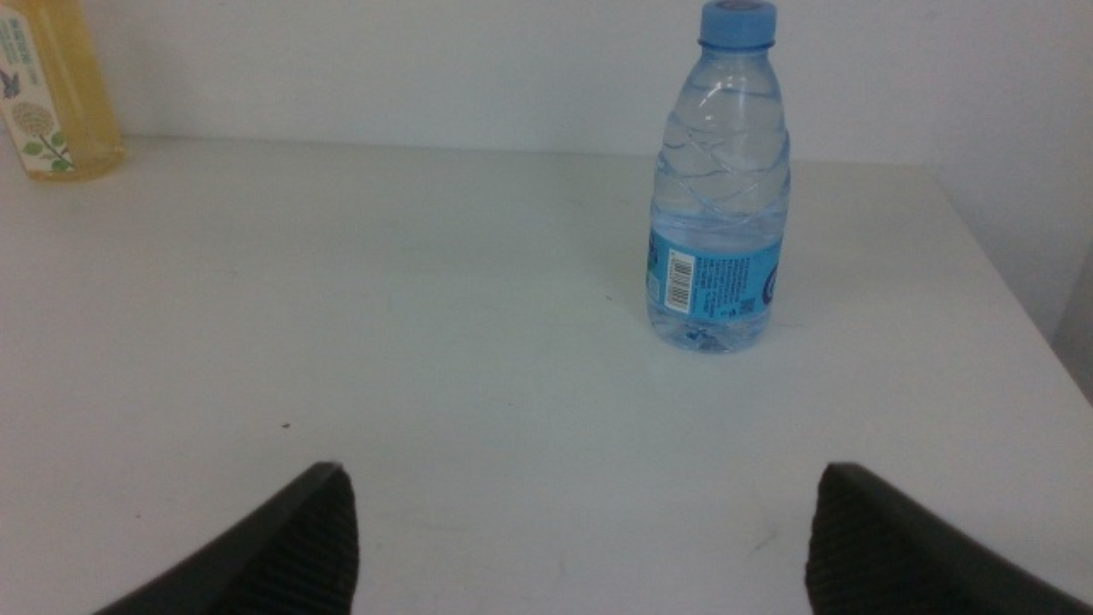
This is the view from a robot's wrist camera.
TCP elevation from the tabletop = 14cm.
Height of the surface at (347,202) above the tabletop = 0cm.
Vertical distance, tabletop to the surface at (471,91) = 5cm.
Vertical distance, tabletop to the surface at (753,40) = 16cm.
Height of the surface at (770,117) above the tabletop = 12cm.
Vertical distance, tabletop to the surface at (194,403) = 0cm.
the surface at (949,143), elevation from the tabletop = 2cm.
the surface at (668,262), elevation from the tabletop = 5cm.
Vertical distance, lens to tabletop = 23cm.
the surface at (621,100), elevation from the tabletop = 4cm.
